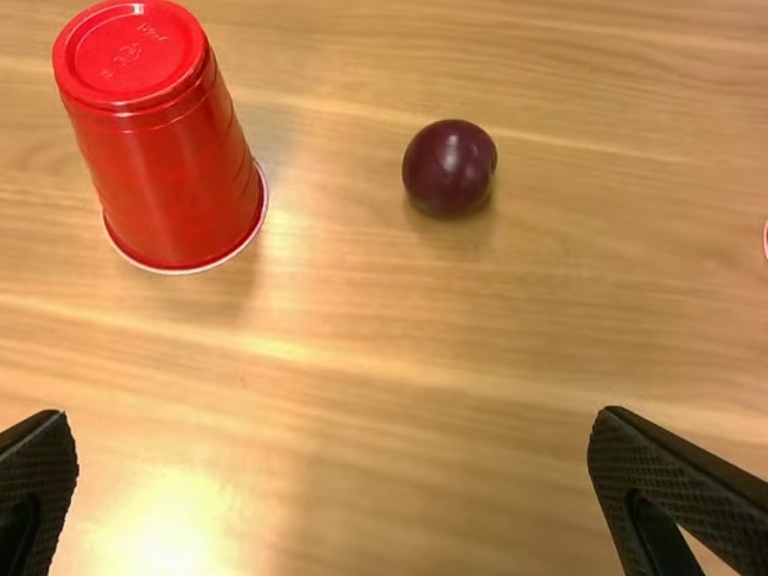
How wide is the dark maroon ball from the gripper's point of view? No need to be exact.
approx. 2 in

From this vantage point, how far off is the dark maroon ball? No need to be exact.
approx. 11 in

